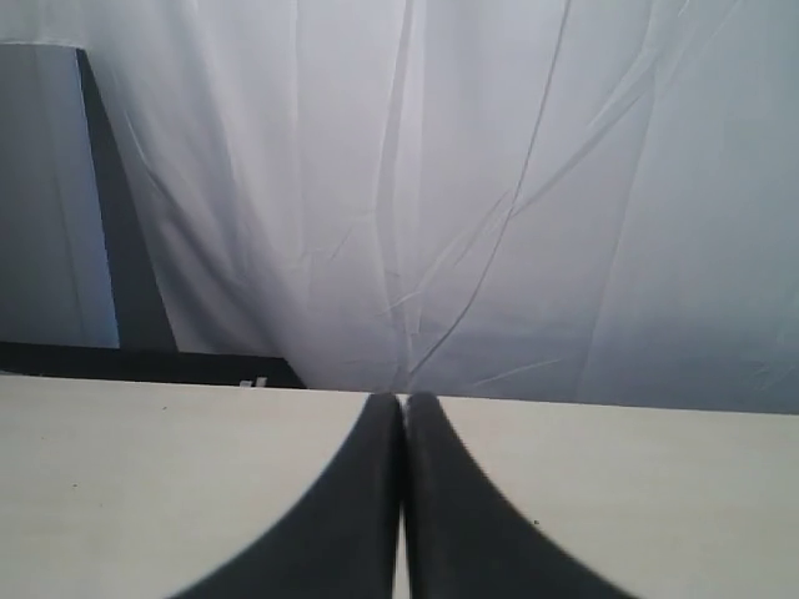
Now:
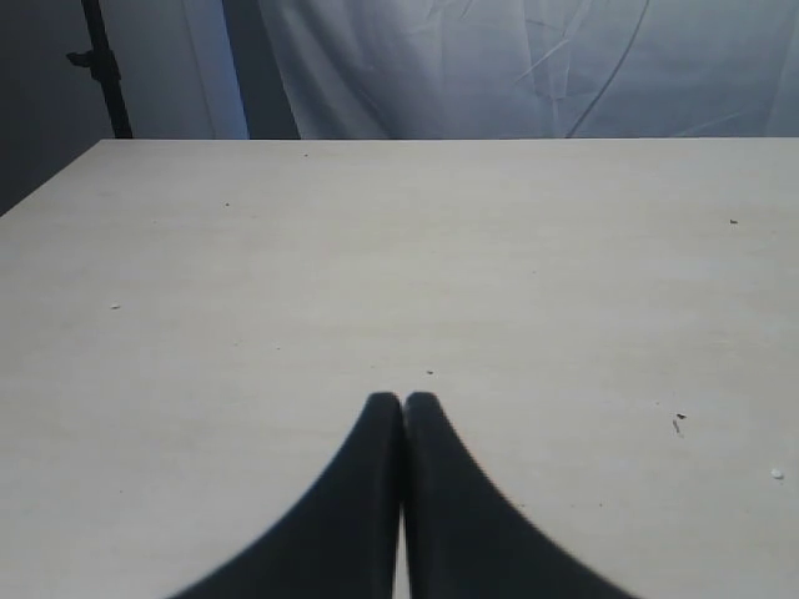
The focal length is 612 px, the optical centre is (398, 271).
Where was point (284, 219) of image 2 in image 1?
[132, 508]
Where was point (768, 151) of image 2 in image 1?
[576, 422]
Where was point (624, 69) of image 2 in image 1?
[468, 317]
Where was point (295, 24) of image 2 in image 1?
[172, 234]
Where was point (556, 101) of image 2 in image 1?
[410, 336]
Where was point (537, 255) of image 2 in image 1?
hidden
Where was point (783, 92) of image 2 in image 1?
[595, 345]
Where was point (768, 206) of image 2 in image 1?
[568, 500]
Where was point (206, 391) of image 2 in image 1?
out of view
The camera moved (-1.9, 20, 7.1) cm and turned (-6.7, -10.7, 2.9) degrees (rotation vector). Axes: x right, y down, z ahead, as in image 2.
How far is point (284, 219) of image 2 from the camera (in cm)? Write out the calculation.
In image 1: (132, 508)
Lens distortion: small
Corrected for the turn = (132, 508) rotated by (6.7, 10.7, -2.9) degrees = (275, 427)
Disparity in y = 427 − 219 = 208 px
Pixels from centre = 427 − 271 = 156 px
Depth = (focal length × move down − pixels from centre × move ahead) ÷ disparity = (612 × 20 − 156 × 7.1) ÷ 208 = (12240 − 1107.6) ÷ 208 = 11132.4 ÷ 208 = 53.5 cm
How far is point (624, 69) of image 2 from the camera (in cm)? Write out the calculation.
In image 1: (468, 317)
Lens distortion: small
Corrected for the turn = (468, 317) rotated by (6.7, 10.7, -2.9) degrees = (588, 239)
Disparity in y = 239 − 69 = 170 px
Pixels from centre = 239 − 271 = -32 px
Depth = (focal length × move down − pixels from centre × move ahead) ÷ disparity = (612 × 20 − (-32) × 7.1) ÷ 170 = (12240 − (-227.2)) ÷ 170 = 12467.2 ÷ 170 = 73.3 cm
